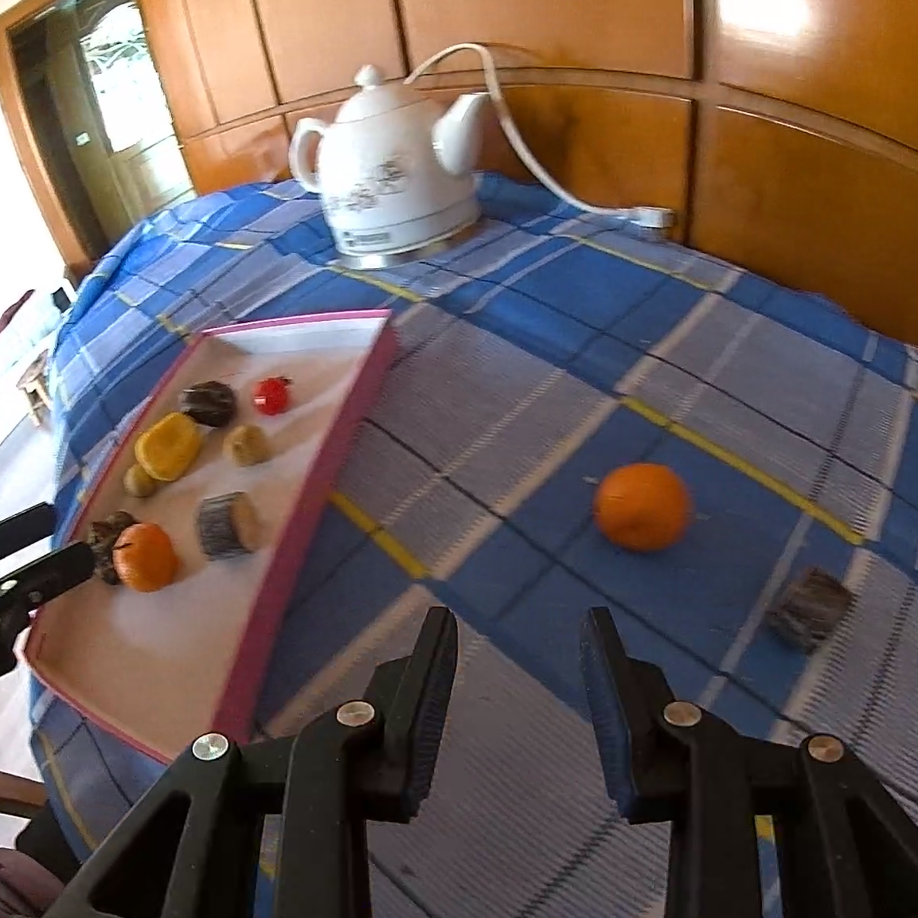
Suppose the robot wants the dark cut stub to leave its view as fast as possible. Should it rotate the camera right or left? Return JSON. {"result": "left"}
Is the dark cut stub most distant from the left or right edge of the photo? Return JSON. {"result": "left"}
